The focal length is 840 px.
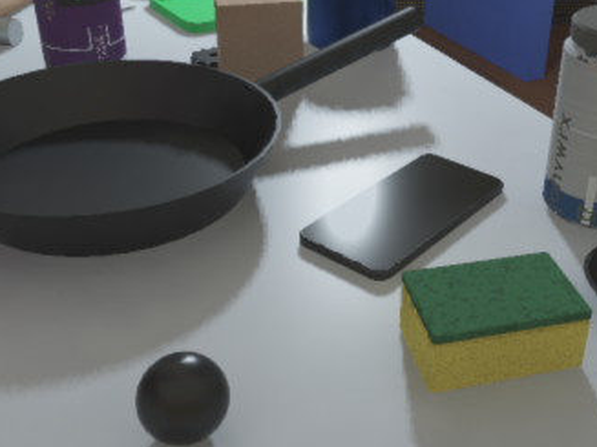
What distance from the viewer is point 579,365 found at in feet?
1.436

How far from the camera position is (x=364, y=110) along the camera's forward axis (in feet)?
2.351

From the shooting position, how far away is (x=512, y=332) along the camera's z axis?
0.417m

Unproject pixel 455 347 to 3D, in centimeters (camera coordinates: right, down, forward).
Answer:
(7.7, 6.1, 41.2)

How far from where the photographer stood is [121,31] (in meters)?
0.765

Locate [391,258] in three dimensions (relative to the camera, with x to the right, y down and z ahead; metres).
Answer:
(0.057, 0.021, 0.516)

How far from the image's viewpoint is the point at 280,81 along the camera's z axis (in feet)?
2.161

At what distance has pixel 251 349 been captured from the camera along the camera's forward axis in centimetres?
46.3

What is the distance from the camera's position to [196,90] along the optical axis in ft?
2.250

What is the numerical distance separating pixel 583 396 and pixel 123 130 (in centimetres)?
41.6

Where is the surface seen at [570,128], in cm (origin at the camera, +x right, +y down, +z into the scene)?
(17.5, -6.1, 52.4)

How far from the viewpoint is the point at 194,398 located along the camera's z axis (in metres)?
0.384

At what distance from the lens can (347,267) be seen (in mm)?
520
